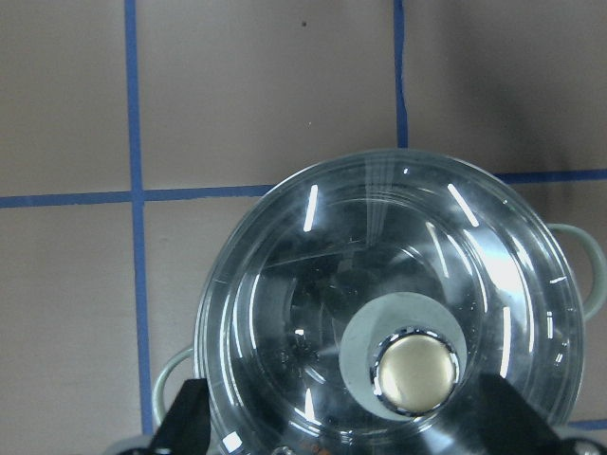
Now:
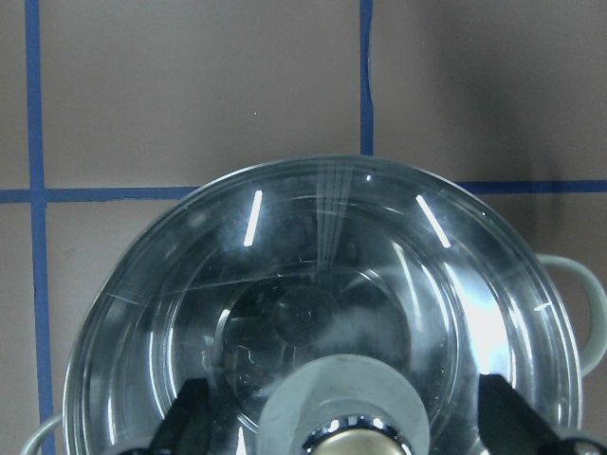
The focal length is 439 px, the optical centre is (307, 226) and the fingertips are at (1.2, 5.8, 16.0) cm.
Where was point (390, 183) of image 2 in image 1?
[426, 170]
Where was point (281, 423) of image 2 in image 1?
[357, 342]
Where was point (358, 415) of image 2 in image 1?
[414, 326]
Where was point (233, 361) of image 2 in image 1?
[298, 327]
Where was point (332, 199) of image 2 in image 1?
[378, 187]
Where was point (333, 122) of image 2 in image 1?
[374, 128]
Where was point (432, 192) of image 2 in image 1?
[461, 175]
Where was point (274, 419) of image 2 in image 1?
[352, 339]
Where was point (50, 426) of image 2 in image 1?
[175, 363]
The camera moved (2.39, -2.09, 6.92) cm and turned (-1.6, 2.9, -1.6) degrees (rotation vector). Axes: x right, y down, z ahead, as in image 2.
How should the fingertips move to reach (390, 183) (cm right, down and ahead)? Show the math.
Match in image 1: (426, 170)
Lens distortion: small
Without the rotation = (426, 170) rotated by (1.6, -2.9, 1.6) degrees = (405, 161)
Parallax in y = 161 − 183 = -22 px
Pixels from centre = 161 − 226 = -65 px
Depth = (focal length × move down − pixels from centre × move ahead) / parallax = (439 × (-2.09) − (-65) × 6.92) / (-22) = (-917.51 − (-449.8)) / (-22) = -467.71 / (-22) = 21.3 cm
Right of the camera = (x − centre x) × depth / focal length = (390 − 307) × 21.3 / 439 = 4.0 cm
Down from the camera = (y − centre y) × depth / focal length = (183 − 226) × 21.3 / 439 = -2.1 cm
From the fingertips = (right, down, depth) − fingertips = (4.0, -2.1, 21.3) − (1.2, 5.8, 16.0) = (2.8, -7.9, 5.3) cm
Between the fingers? no
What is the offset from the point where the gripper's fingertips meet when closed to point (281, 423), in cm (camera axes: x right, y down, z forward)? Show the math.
Match in image 1: (357, 342)
Lens distortion: small
Without the rotation = (357, 342) rotated by (1.6, -2.9, 1.6) degrees = (331, 330)
Parallax in y = 330 − 423 = -93 px
Pixels from centre = 330 − 226 = 104 px
Depth = (focal length × move down − pixels from centre × move ahead) / parallax = (439 × (-2.09) − 104 × 6.92) / (-93) = (-917.51 − 719.68) / (-93) = -1637.19 / (-93) = 17.6 cm
Right of the camera = (x − centre x) × depth / focal length = (281 − 307) × 17.6 / 439 = -1.0 cm
Down from the camera = (y − centre y) × depth / focal length = (423 − 226) × 17.6 / 439 = 7.9 cm
From the fingertips = (right, down, depth) − fingertips = (-1.0, 7.9, 17.6) − (1.2, 5.8, 16.0) = (-2.2, 2.1, 1.6) cm
Between the fingers? no
